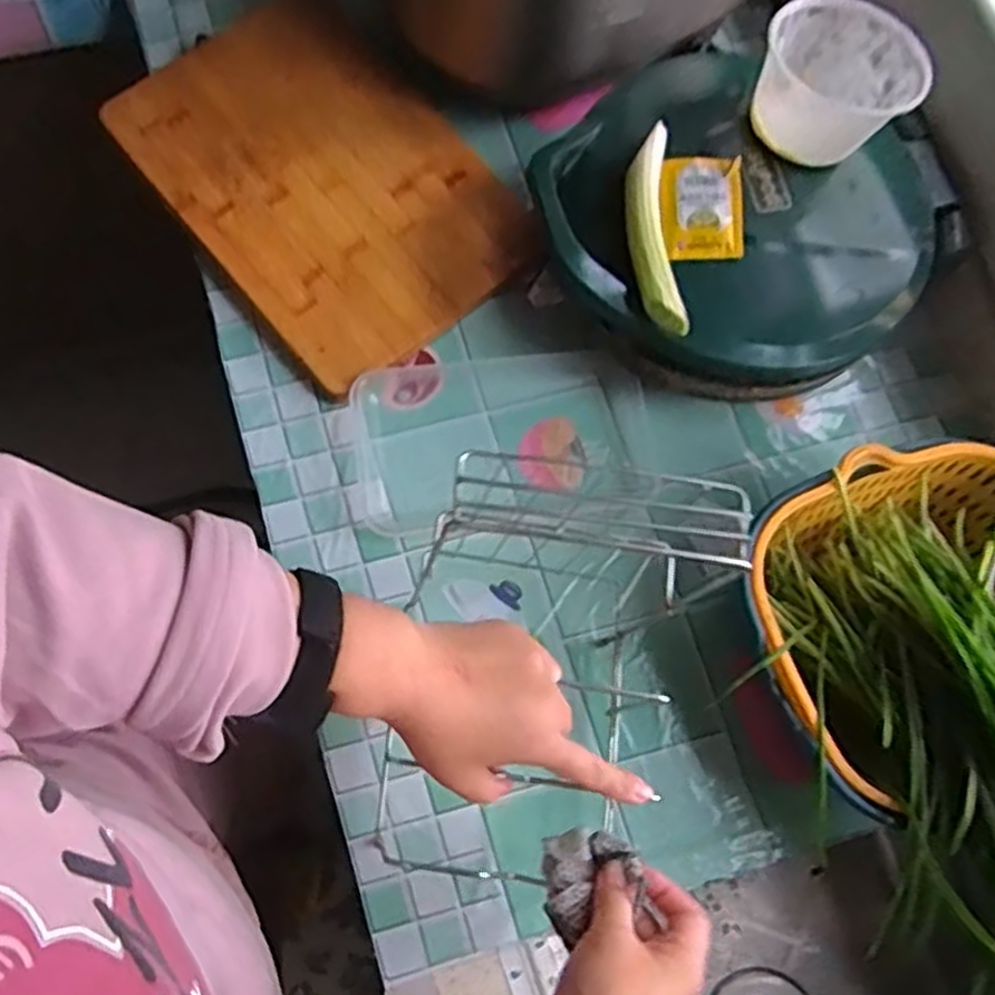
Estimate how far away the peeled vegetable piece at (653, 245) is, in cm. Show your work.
Opposite edges: (656, 122), (680, 337)
Actual span ≈ 15.6 cm
Span in the image = √((680 - 656)² + (337 - 122)²) = 216 px
Focal length ≈ 810 px
Depth = focal length · actual span / span in the image = 810 · 15.6 / 216 = 58.5 cm
